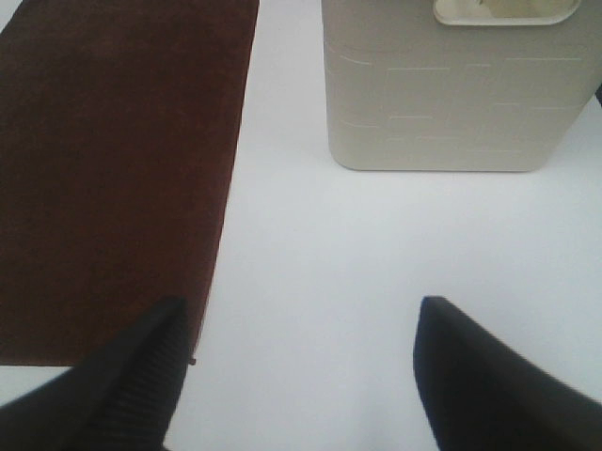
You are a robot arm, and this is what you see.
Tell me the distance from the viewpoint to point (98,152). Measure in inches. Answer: 19.3 in
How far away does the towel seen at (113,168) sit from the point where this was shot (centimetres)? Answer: 47.8 cm
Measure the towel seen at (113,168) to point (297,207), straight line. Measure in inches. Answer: 7.6 in
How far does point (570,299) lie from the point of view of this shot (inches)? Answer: 15.3 in
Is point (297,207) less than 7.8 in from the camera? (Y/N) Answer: N
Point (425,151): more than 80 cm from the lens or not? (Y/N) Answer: N
